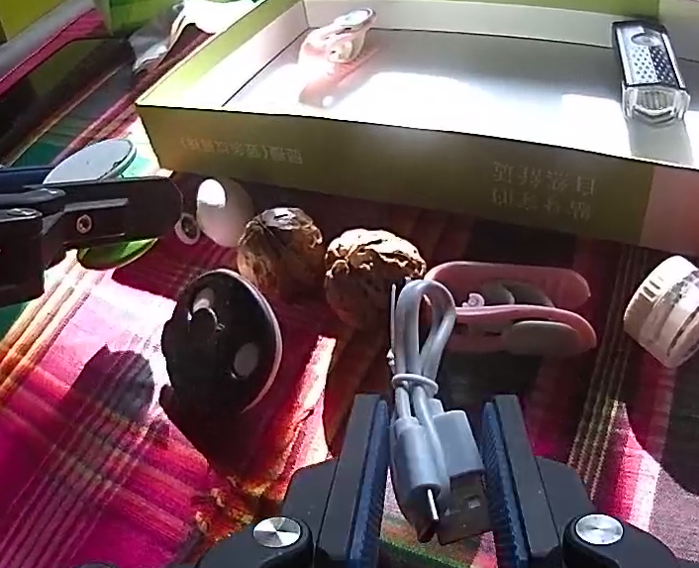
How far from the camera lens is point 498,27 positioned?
295 mm

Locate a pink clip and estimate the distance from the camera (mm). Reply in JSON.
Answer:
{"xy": [513, 310], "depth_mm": 161}

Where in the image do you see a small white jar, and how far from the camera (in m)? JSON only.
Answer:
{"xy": [676, 305], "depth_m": 0.143}

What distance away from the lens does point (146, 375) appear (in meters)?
0.19

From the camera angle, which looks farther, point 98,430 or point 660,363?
point 98,430

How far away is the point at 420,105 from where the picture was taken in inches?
10.39

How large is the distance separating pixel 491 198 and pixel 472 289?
0.04 metres

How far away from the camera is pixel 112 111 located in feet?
1.08

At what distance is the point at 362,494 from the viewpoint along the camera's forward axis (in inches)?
3.62

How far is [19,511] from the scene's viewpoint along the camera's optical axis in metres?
0.17

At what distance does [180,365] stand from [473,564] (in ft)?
0.33

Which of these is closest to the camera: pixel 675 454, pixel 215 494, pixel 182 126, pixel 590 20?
pixel 675 454

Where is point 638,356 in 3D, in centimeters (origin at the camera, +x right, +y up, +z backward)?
(8.3, -2.2, -16.2)

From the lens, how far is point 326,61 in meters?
0.28

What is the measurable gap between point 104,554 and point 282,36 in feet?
0.91

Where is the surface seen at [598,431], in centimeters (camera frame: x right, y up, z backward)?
(6.5, -4.0, -14.9)

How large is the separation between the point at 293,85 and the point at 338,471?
24.1cm

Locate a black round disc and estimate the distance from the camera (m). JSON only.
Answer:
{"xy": [221, 345], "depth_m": 0.173}

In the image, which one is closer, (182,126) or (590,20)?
(182,126)

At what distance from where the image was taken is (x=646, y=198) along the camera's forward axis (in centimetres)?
17.0

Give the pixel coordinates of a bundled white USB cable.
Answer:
[424, 390]
